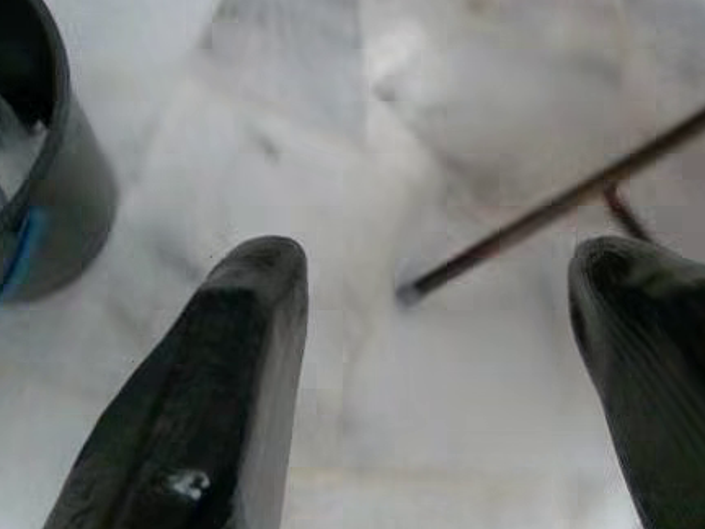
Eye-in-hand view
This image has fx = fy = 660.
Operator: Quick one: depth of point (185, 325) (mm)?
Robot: 69 mm
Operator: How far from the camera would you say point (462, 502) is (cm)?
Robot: 73.5 cm
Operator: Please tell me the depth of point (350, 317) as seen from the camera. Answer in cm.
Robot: 75.6 cm
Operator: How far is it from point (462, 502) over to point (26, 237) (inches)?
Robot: 20.4 in
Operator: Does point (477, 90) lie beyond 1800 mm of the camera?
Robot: no
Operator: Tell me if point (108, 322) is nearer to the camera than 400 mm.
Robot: no
